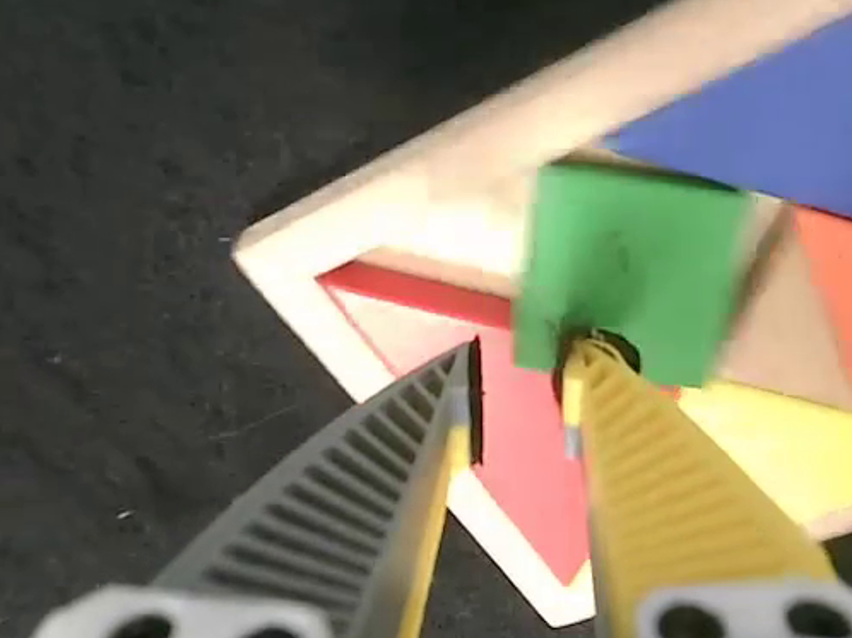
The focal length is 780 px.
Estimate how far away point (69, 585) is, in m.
0.17
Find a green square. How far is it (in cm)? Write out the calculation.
Position in the image: (633, 248)
Endpoints: (529, 259), (735, 293)
Size in pixels = √((735 − 529)² + (293 − 259)²) = 209 px
Actual size ≈ 3.6 cm
Depth = focal length × actual size ÷ size in pixels = 780 × 3.6 ÷ 209 = 13.4 cm
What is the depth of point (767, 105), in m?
0.11
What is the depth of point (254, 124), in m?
0.12
